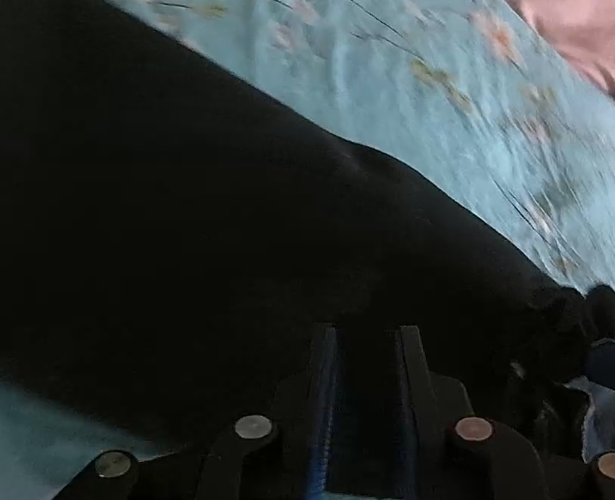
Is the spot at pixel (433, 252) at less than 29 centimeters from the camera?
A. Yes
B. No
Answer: A. Yes
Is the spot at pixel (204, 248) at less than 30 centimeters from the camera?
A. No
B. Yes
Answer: B. Yes
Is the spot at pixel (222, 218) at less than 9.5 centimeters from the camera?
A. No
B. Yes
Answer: A. No
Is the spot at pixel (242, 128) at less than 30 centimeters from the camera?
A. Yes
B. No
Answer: A. Yes
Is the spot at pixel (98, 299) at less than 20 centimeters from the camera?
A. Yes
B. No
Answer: A. Yes
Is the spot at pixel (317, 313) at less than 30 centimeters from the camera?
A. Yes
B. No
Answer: A. Yes
